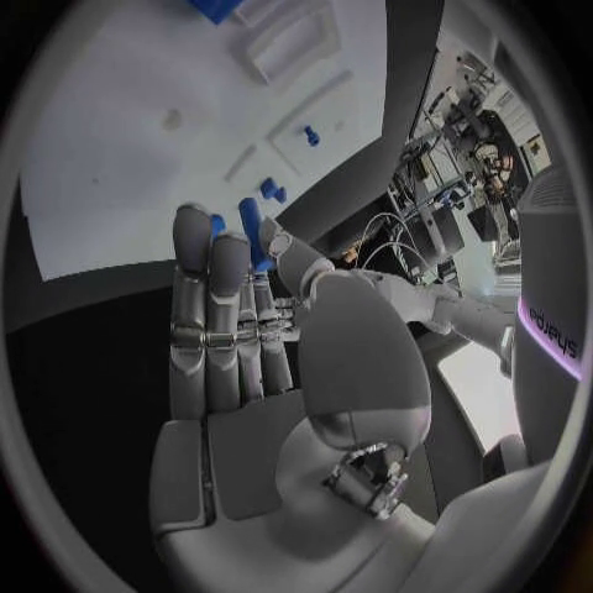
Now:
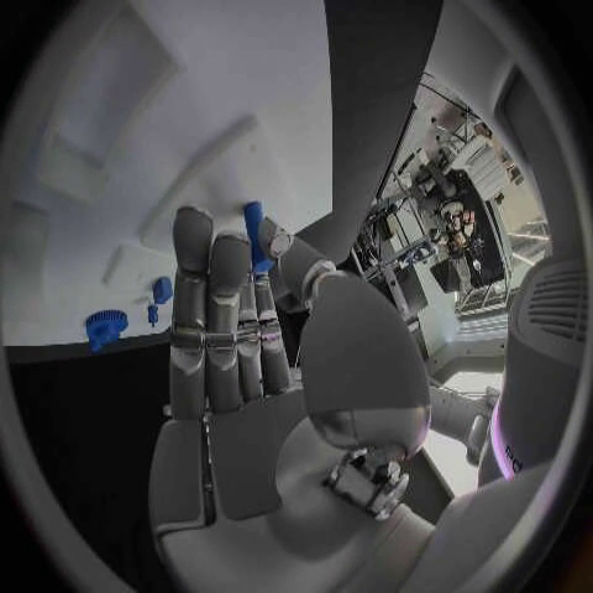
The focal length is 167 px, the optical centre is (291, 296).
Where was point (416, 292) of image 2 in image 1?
[453, 231]
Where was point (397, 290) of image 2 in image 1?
[434, 230]
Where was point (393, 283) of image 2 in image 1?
[430, 222]
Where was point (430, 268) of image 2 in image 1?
[467, 214]
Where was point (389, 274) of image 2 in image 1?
[426, 213]
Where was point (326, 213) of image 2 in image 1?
[375, 138]
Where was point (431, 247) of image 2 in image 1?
[467, 188]
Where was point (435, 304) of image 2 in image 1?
[472, 253]
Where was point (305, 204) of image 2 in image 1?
[365, 130]
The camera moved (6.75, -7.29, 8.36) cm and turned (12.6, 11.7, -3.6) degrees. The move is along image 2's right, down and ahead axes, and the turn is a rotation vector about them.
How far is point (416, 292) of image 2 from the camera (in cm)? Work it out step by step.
Same point in image 1: (453, 231)
Lens distortion: too large to triangulate
Estimated depth ≈ 114.2 cm
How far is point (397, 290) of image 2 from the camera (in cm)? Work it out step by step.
Same point in image 1: (434, 230)
Lens distortion: too large to triangulate
Estimated depth ≈ 110.1 cm
